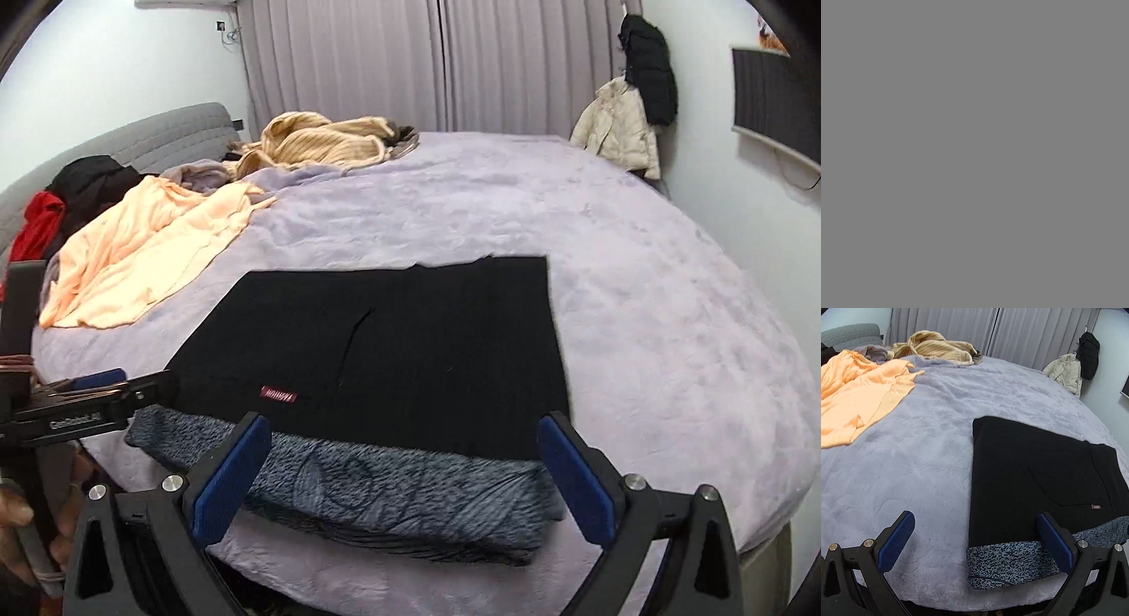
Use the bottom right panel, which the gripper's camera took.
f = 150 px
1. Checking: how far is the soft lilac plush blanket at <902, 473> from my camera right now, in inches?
Maybe 6.4 inches.
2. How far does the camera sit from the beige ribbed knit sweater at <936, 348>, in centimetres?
The beige ribbed knit sweater at <936, 348> sits about 66.4 centimetres away.
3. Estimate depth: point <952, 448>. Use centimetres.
It's roughly 21.1 centimetres from the lens.
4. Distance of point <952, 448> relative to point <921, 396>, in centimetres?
About 22.3 centimetres.
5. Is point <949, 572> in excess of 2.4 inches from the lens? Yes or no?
Yes.
